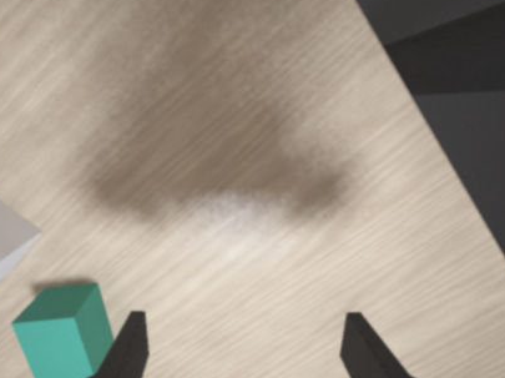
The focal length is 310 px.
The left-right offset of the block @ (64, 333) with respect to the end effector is 11.6 cm to the left.
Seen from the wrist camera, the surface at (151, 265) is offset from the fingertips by 6.5 cm to the left.
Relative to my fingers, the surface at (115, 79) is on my left.
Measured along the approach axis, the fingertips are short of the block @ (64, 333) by 5.9 cm.
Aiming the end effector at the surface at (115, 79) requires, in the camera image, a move up.
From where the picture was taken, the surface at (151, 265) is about 23.7 cm away.
